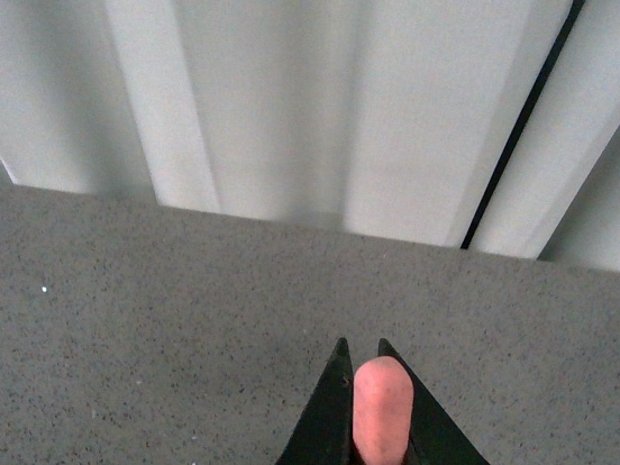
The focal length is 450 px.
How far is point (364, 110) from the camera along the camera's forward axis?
33.9 centimetres

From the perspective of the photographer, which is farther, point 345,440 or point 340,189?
point 340,189

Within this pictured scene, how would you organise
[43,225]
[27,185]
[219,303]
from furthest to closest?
[27,185] > [43,225] > [219,303]

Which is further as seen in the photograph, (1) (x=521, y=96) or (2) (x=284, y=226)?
(2) (x=284, y=226)

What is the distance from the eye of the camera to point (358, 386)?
0.075m

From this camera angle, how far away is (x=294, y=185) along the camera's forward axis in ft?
1.391

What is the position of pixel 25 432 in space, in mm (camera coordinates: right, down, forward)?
(-184, 130, 284)

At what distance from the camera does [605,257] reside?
41.6cm

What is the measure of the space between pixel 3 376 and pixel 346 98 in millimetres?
324

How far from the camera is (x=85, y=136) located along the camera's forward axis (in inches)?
16.59

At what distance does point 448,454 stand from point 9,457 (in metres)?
0.314

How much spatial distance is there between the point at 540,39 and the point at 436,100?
7.3 cm

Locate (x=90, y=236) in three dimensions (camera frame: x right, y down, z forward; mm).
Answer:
(-198, 4, 404)

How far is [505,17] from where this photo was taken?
264mm

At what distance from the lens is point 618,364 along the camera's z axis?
34.1 cm

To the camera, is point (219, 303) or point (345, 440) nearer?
point (345, 440)

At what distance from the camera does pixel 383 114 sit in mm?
333

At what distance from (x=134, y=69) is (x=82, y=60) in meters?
0.071

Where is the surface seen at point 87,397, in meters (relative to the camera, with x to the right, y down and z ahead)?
(-0.153, 0.113, 0.302)

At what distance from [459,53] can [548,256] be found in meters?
0.256

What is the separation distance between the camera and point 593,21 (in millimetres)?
277

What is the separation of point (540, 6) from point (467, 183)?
13.6 cm

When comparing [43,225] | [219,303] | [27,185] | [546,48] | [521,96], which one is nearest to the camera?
[546,48]
